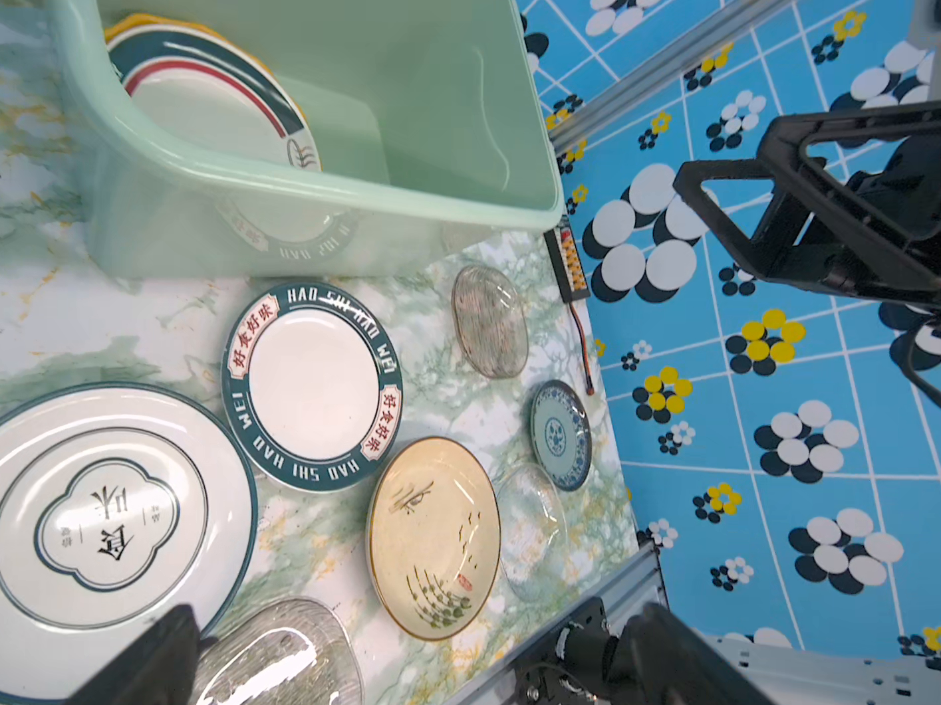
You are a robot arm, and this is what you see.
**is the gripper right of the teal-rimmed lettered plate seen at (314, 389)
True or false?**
true

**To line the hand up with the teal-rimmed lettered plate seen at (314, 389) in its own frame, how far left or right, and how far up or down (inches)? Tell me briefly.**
It's 3.5in to the left and 4.4in down.

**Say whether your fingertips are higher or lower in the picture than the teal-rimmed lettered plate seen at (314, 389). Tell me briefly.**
The fingertips are lower in the picture.

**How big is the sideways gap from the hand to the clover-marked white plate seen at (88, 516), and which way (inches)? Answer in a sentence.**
The lateral move that lines the hand up with the clover-marked white plate seen at (88, 516) is 8.2in to the left.

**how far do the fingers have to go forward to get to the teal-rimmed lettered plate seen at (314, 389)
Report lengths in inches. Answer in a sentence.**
Only counting the approach direction, the teal-rimmed lettered plate seen at (314, 389) is forward of the fingertip plane by 11.9in.

